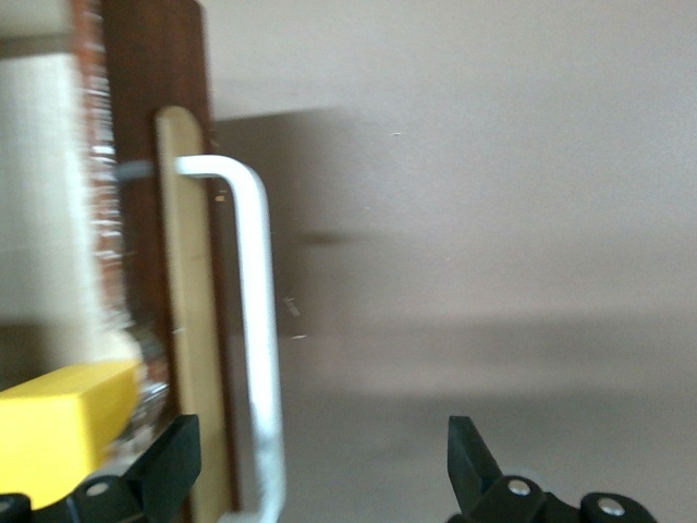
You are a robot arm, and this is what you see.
Operator: The distance from the gripper fingertips to the yellow block is what?
A: 0.097 m
B: 0.069 m
Robot: A: 0.097 m
Operator: Work out how much the end effector should move sideways and vertically to point at the handle.
A: 0.032 m right and 0.092 m down
B: 0.032 m right and 0.092 m up
C: 0.032 m left and 0.092 m up
D: 0.032 m left and 0.092 m down
Robot: C: 0.032 m left and 0.092 m up
Operator: How far must the jaws travel forward to reach the level of the handle?
A: 0.016 m
B: 0.041 m
C: 0.026 m
Robot: A: 0.016 m
